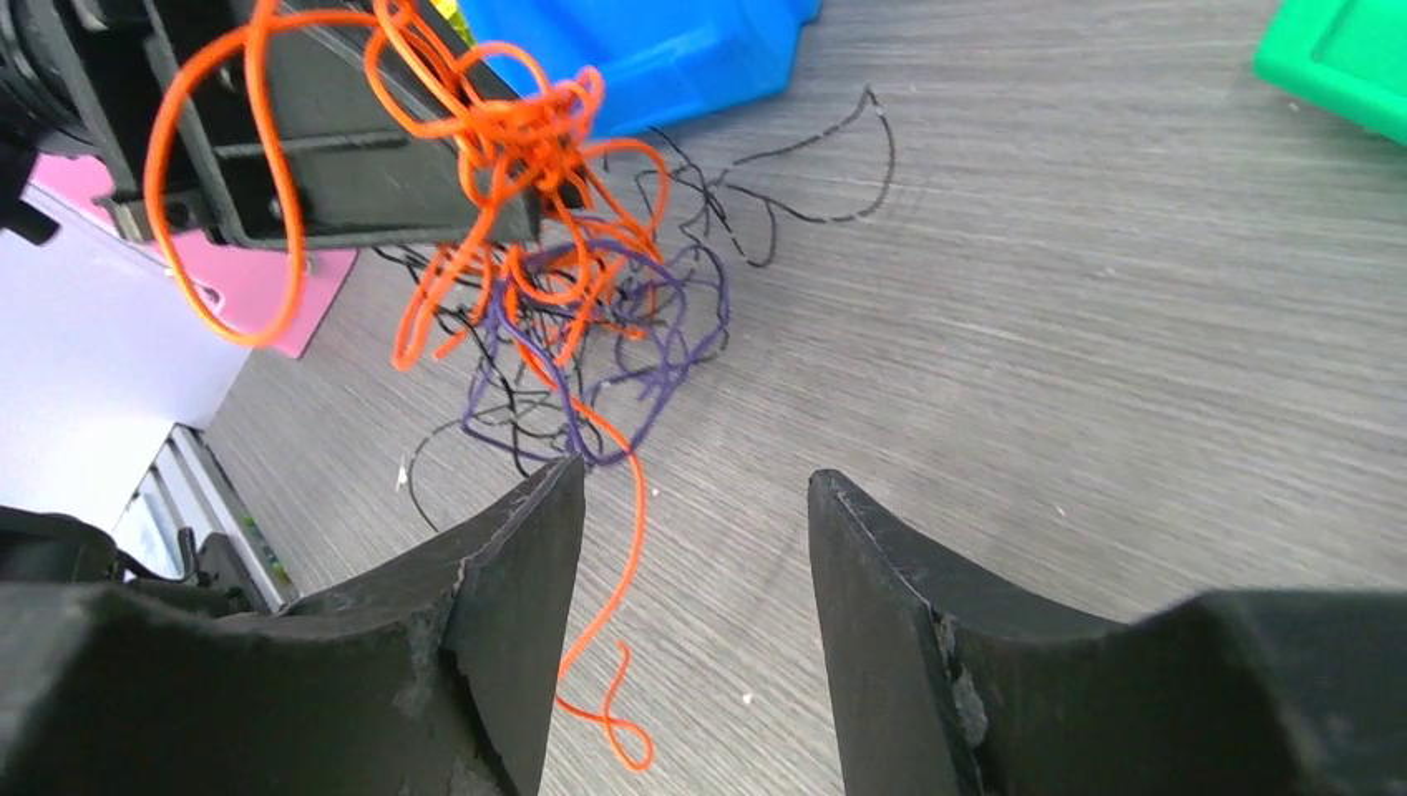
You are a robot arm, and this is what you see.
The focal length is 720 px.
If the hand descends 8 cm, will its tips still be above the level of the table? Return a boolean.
True

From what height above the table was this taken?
23.5 cm

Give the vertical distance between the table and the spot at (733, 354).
0.0 cm

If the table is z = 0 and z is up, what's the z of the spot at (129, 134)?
20.8 cm

